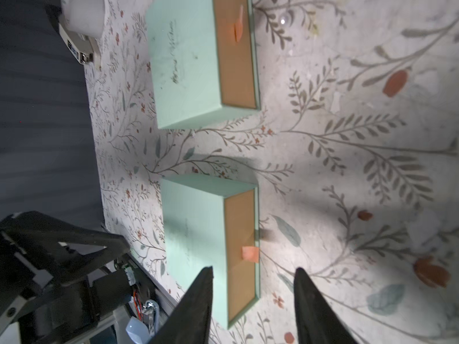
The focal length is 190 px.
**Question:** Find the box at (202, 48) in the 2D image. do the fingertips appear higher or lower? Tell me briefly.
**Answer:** The fingertips are lower in the 2D image.

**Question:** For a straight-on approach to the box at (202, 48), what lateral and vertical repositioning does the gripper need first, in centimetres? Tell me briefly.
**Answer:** Approximately 3.3cm left and 9.7cm up.

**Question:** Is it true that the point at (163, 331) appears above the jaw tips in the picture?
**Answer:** No.

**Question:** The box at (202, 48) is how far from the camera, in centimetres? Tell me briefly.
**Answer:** Roughly 11.7cm from the viewpoint.

